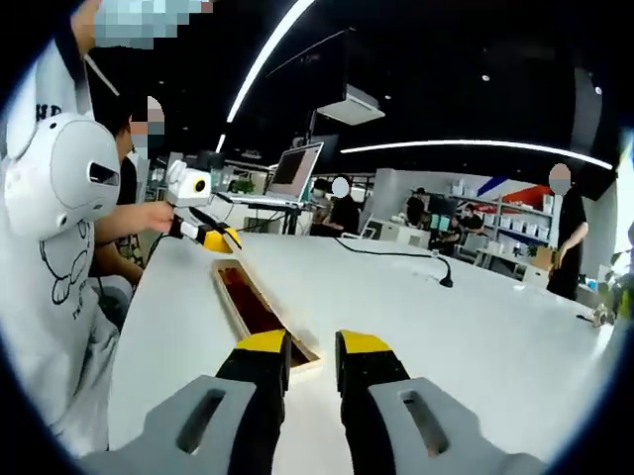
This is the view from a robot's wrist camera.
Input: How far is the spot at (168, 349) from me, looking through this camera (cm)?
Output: 12.8 cm.
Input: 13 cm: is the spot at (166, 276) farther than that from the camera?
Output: Yep.
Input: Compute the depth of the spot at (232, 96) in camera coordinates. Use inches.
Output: 127.0 in.
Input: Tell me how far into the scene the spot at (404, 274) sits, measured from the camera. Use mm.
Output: 492 mm.
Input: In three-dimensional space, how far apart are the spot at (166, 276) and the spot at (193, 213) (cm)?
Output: 13.0 cm.
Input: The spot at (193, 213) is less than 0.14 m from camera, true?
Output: Nope.
